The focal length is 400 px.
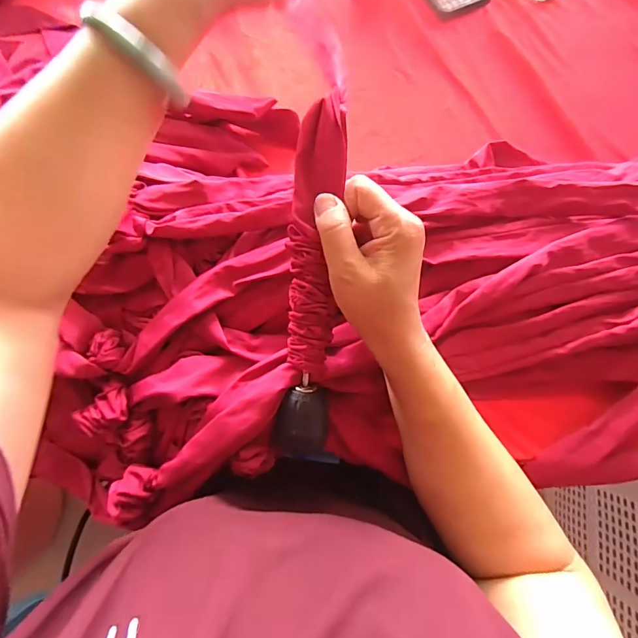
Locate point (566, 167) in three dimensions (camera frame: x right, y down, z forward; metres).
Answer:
(0.244, -0.151, 0.376)

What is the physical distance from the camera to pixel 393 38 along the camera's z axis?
1.505 feet

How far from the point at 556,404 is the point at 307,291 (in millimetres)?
257

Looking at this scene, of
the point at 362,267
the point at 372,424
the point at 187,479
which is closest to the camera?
the point at 362,267

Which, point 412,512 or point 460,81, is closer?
point 412,512

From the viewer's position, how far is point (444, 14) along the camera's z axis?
0.464m

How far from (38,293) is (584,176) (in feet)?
1.469

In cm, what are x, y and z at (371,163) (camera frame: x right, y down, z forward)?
(5.7, -16.8, 41.5)

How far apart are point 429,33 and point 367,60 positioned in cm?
8.9

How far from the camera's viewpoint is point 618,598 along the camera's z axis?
0.689 meters

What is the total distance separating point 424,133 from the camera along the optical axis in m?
0.439

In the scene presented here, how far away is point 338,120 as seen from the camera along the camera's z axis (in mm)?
256

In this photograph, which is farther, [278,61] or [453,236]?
[278,61]

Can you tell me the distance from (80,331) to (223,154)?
220 millimetres

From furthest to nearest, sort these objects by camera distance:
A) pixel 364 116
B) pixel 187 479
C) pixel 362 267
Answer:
1. pixel 364 116
2. pixel 187 479
3. pixel 362 267

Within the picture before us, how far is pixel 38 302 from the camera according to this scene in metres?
0.227

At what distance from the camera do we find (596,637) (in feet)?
0.884

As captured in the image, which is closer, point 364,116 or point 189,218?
point 189,218

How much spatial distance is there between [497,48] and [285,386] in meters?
0.477

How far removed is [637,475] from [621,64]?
0.469m

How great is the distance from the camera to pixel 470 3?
0.463 m

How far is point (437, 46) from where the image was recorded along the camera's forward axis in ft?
1.496

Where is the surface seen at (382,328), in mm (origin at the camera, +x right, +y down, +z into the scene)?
(43, 5, 271)
